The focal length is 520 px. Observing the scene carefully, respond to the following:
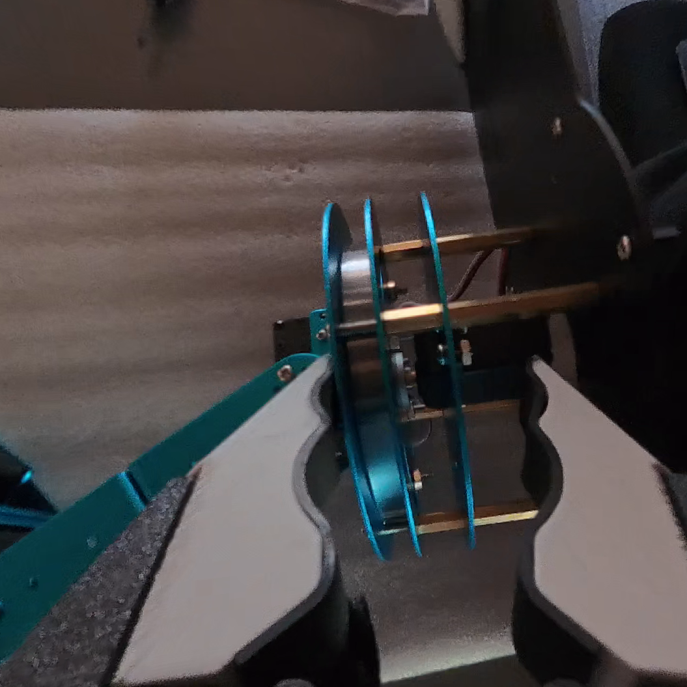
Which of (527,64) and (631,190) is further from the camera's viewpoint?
(527,64)

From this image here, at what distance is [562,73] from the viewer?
0.144m

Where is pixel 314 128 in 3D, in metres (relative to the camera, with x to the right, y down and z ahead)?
(-0.011, -0.109, 0.296)

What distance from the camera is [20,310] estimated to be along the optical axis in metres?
0.260

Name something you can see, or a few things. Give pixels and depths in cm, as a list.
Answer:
- blue discs (383, 379): 13.1 cm
- foam sheet (114, 243): 27.1 cm

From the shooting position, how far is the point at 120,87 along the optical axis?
0.990 ft

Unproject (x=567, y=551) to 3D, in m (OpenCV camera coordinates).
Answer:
(0.033, 0.030, 0.069)

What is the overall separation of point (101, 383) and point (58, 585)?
0.114 m

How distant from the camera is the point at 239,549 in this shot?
0.256 ft

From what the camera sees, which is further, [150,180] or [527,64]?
[150,180]

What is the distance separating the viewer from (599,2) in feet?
5.874

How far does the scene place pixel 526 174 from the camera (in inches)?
7.02

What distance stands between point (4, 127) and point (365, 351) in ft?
0.799

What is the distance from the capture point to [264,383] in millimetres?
160

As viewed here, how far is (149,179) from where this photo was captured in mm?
283

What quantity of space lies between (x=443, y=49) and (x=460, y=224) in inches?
4.42

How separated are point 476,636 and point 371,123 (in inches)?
10.38
